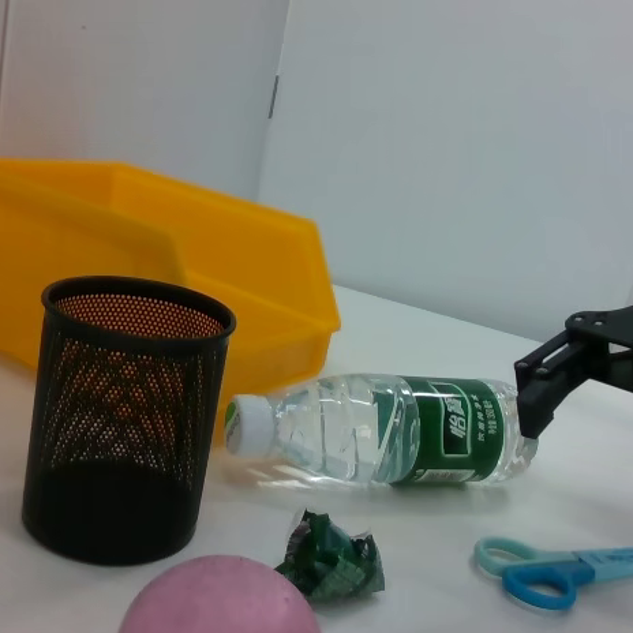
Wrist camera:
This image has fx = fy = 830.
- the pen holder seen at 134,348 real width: 0.08 meters
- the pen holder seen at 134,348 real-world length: 0.13 meters
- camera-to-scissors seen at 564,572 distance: 0.40 meters
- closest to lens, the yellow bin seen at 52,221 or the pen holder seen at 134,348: the pen holder
